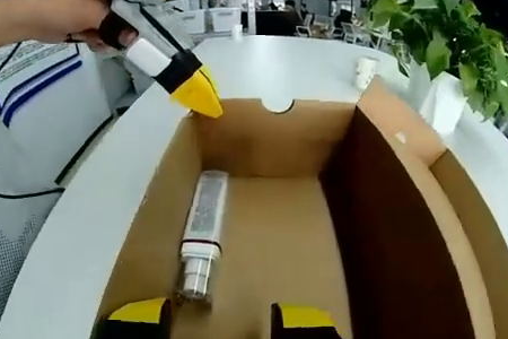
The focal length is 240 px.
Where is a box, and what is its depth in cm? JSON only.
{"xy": [358, 220], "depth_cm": 17.9}
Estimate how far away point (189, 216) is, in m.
0.19
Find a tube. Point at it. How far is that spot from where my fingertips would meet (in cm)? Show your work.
Where the fingertips would meet: pixel (240, 288), depth ≈ 12.8 cm
Tube: pixel (202, 235), depth ≈ 17.2 cm
Forward = object depth - fingertip depth = 17.2 - 12.8 = 4.4 cm
Right of the fingertips ≈ -2.4 cm
Down from the fingertips ≈ -2.3 cm
Straight-line distance = sqrt(forward^2 + right^2 + down^2) = sqrt(4.4^2 + (-2.4)^2 + (-2.3)^2) = 5.5 cm
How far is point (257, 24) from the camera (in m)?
1.98
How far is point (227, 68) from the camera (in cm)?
60.6
